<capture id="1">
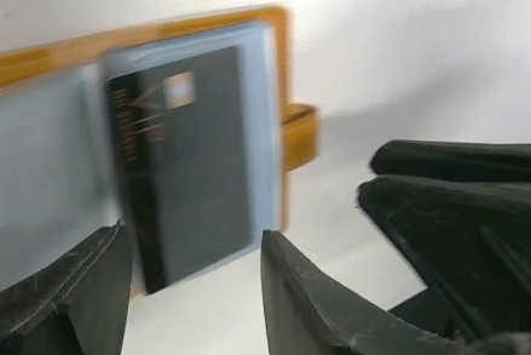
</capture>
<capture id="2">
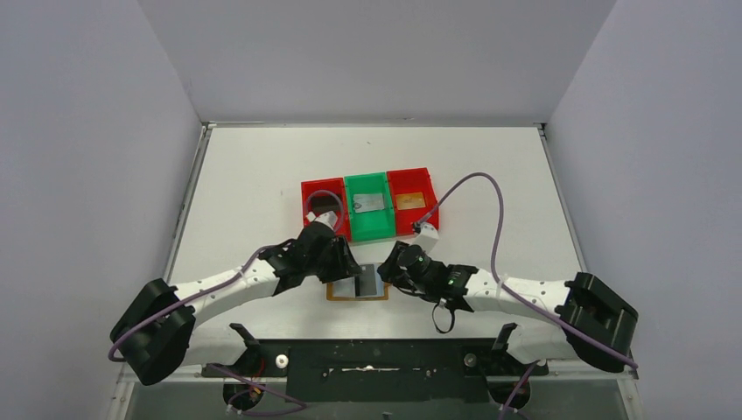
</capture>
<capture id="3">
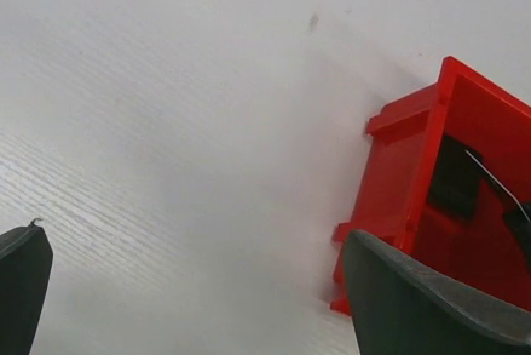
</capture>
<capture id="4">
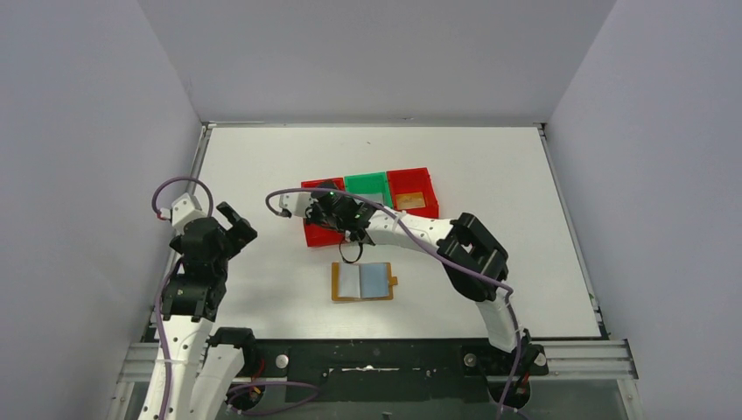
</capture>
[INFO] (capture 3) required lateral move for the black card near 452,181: Right.
